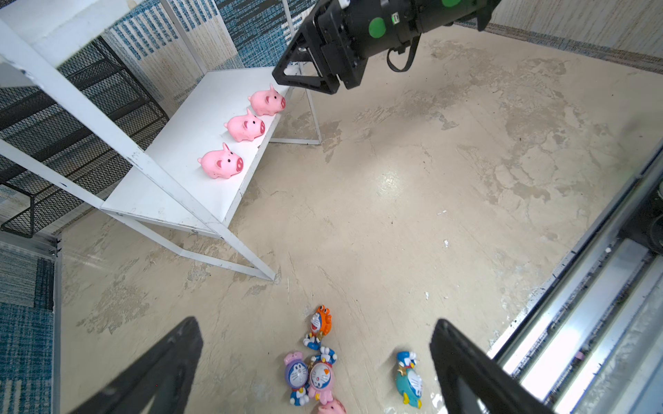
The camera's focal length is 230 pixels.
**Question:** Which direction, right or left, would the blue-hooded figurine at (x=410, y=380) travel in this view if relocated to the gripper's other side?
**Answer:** left

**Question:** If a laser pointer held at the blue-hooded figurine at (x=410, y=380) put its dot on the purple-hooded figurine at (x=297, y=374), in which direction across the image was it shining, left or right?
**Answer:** left

